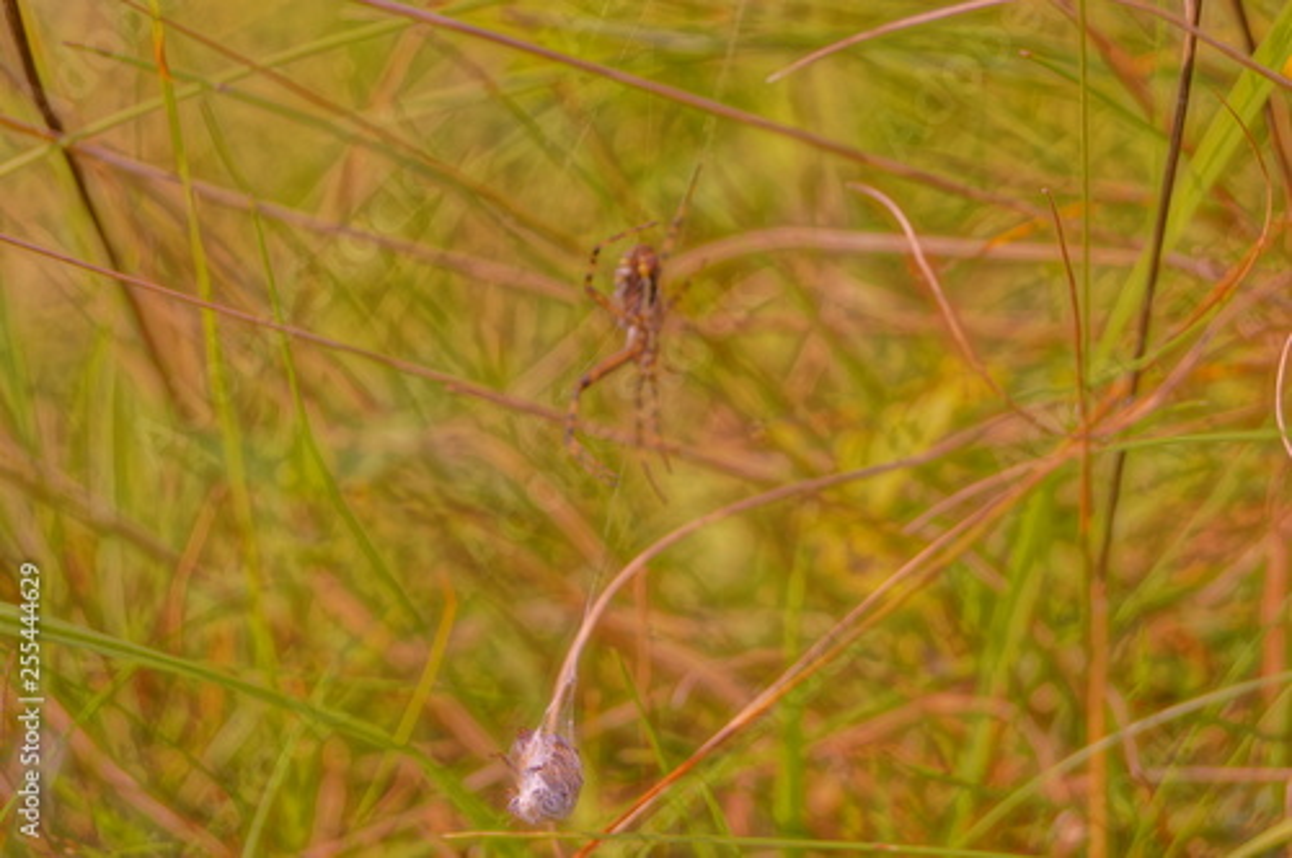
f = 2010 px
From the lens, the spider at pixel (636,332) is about 238 millimetres away.
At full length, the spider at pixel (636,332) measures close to 38 millimetres.
